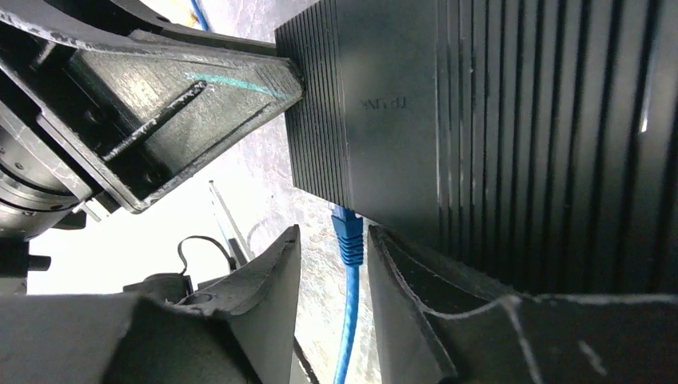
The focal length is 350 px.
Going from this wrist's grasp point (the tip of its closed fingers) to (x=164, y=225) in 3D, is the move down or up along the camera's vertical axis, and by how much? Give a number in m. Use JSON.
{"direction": "down", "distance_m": 0.046}

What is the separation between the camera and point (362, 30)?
0.303ft

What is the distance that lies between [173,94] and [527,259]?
0.420 feet

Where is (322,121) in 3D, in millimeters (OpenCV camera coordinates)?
(-5, -25, 120)

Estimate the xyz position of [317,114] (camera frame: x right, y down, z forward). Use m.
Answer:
(-0.007, -0.028, 0.122)

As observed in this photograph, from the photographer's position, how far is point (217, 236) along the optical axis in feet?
2.178

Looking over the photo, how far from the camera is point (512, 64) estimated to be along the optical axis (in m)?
0.060

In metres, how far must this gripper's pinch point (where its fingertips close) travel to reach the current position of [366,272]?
0.031

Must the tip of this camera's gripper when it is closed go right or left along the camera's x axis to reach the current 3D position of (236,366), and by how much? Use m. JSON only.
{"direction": "left", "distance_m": 0.016}

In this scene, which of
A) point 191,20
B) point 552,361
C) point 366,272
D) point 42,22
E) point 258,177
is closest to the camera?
point 552,361

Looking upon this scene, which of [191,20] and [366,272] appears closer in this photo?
[366,272]

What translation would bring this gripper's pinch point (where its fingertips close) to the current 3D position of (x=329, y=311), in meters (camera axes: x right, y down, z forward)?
(-0.004, 0.060, 0.076)

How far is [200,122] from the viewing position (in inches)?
5.31

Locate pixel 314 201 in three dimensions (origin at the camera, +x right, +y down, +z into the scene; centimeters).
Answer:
(-1.4, 0.5, 21.0)

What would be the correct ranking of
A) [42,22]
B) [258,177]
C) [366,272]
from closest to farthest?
1. [42,22]
2. [366,272]
3. [258,177]

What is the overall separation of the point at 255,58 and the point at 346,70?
0.040 metres

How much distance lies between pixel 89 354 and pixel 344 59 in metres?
0.093

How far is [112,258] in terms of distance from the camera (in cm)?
65.2

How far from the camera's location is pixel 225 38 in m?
0.151

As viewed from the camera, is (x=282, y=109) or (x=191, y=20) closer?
(x=282, y=109)

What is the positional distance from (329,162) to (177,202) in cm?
63.9

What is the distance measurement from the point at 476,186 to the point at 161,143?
12.5cm

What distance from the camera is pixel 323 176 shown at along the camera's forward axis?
0.128 m

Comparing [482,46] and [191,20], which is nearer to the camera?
[482,46]

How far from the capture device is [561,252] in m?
0.058

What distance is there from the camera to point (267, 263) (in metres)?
0.099

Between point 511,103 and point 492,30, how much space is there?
0.046 ft
